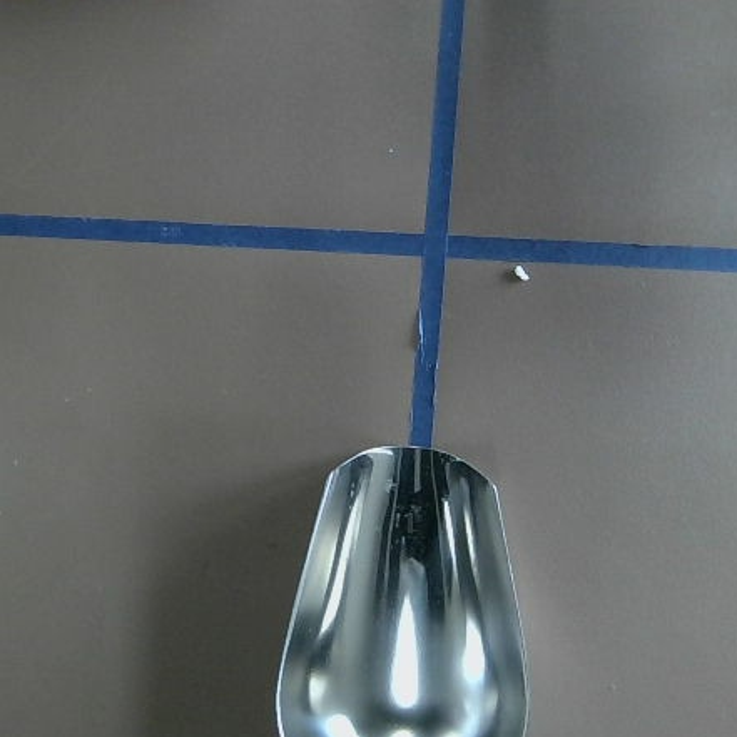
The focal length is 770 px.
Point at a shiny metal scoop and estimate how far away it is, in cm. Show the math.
Pixel: (403, 676)
Edges: (291, 623), (518, 623)
Size in the image = 518 - 291 = 227 px
True size ~ 9.3 cm
Depth = focal length * true size / size in the image = 770 * 9.3 / 227 = 31.5 cm
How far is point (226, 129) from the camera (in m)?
0.35
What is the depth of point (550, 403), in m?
0.34
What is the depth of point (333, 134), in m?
0.35
